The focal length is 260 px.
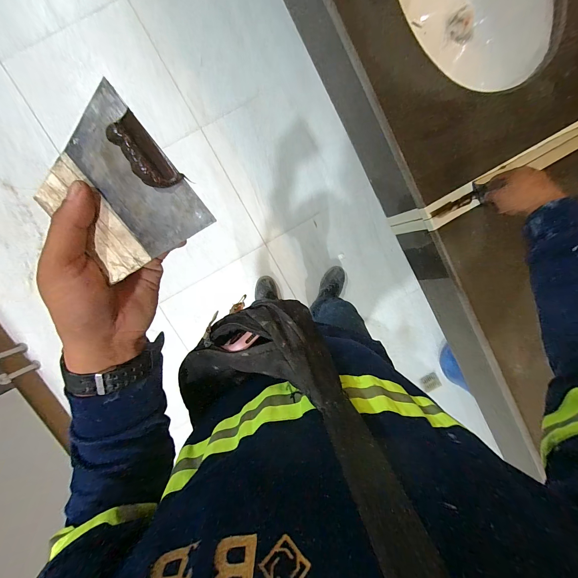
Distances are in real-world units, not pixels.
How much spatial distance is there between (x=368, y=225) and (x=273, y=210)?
0.502 m

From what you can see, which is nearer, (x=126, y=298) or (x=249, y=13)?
(x=126, y=298)

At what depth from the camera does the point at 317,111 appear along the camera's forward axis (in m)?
1.239

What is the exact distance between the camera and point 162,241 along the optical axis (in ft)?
0.620

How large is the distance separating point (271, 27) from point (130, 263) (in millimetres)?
1519

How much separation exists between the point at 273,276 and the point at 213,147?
0.675 meters

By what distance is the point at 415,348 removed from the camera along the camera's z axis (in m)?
1.489

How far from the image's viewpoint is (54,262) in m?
0.176

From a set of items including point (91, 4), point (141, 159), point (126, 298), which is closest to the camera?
point (141, 159)

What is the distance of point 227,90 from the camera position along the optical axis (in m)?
1.233

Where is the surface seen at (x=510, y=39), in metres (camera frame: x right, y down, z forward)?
(0.523, -0.588, 0.621)

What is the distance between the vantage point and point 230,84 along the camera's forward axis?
1.232 metres

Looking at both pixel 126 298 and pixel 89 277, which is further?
pixel 126 298

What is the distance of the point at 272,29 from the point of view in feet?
3.871

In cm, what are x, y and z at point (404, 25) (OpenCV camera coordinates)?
(22.0, -50.2, 50.3)

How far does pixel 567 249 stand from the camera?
0.318m

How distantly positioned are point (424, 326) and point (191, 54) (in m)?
1.775

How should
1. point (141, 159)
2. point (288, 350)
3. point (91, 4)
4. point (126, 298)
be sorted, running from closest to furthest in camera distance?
point (141, 159), point (126, 298), point (288, 350), point (91, 4)

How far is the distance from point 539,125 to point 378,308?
3.258 ft

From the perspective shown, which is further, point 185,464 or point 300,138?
point 300,138

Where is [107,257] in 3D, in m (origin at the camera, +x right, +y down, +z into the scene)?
(-0.136, -0.024, 0.197)

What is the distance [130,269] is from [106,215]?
1.65 inches

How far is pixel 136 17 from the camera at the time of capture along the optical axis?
1.151 metres
